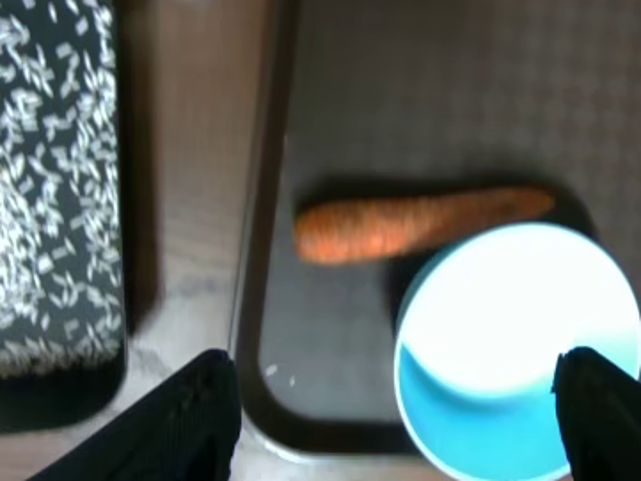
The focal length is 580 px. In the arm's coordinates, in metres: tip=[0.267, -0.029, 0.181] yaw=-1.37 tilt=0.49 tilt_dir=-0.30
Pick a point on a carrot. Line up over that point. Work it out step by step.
Carrot: at (366, 228)
Spot straight below the gripper: (299, 237)
Offset right in the image ≈ 0.028 m
Offset up in the image ≈ 0.004 m
Image right, in the arm's axes = (cos(yaw), sin(yaw)) = (cos(-1.37), sin(-1.37)) = (0.199, -0.980)
Image up, in the arm's axes = (-sin(yaw), cos(yaw)) = (0.980, 0.199)
Move = offset right × image right + offset up × image up = 0.028 × (0.199, -0.980) + 0.004 × (0.980, 0.199) = (0.009, -0.027) m
New position = tip + move = (0.267, -0.029) + (0.009, -0.027) = (0.276, -0.056) m
Length of the move = √(0.009² + (-0.027)²) = 0.028 m
Lined up before moving (within 0.02 m)? 0.028 ≥ 0.02, so no
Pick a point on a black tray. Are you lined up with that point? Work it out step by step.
Black tray: at (549, 29)
Spot straight below the gripper: (299, 237)
Offset right in the image ≈ 0.130 m
Offset up in the image ≈ 0.104 m
Image right, in the arm's axes = (cos(yaw), sin(yaw)) = (cos(-1.37), sin(-1.37)) = (0.199, -0.980)
Image up, in the arm's axes = (-sin(yaw), cos(yaw)) = (0.980, 0.199)
Move = offset right × image right + offset up × image up = 0.130 × (0.199, -0.980) + 0.104 × (0.980, 0.199) = (0.128, -0.107) m
New position = tip + move = (0.267, -0.029) + (0.128, -0.107) = (0.395, -0.136) m
Length of the move = √(0.128² + (-0.107)²) = 0.167 m
Lined up (within 0.02 m)? 0.167 ≥ 0.02, so no
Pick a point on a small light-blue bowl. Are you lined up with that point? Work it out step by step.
Small light-blue bowl: at (521, 297)
Spot straight below the gripper: (299, 237)
Offset right in the image ≈ 0.118 m
Offset up in the image ≈ -0.037 m
Image right, in the arm's axes = (cos(yaw), sin(yaw)) = (cos(-1.37), sin(-1.37)) = (0.199, -0.980)
Image up, in the arm's axes = (-sin(yaw), cos(yaw)) = (0.980, 0.199)
Move = offset right × image right + offset up × image up = 0.118 × (0.199, -0.980) + (-0.037) × (0.980, 0.199) = (-0.013, -0.123) m
New position = tip + move = (0.267, -0.029) + (-0.013, -0.123) = (0.254, -0.152) m
Length of the move = √((-0.013)² + (-0.123)²) = 0.124 m
Lined up (within 0.02 m)? 0.124 ≥ 0.02, so no
